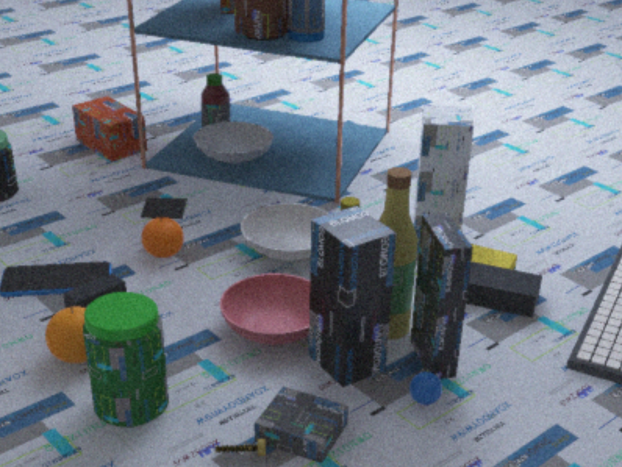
Give the depth of the spot at pixel (243,116) relative to the camera. A rough figure will do.
Answer: 1.9 m.
How much is the distance from the jar at (125,358) to the spot at pixel (75,36)? A rough figure will do.
Answer: 1.4 m.
Which of the spot at pixel (453,119) and the bottle at (214,100) is at the front, depth-wise?
Answer: The spot at pixel (453,119).
Who is nearer to the camera, the jar at (125,358) or the bowl at (268,308)?
Answer: The jar.
How far does the camera sit from the spot at pixel (75,36)? A rough figure will do.
Answer: 2.3 m.
Range to the spot at pixel (122,83)? A rough figure will do.
Answer: 2.0 m.
Range to the spot at pixel (269,224)? A rough figure will do.
Answer: 1.5 m.
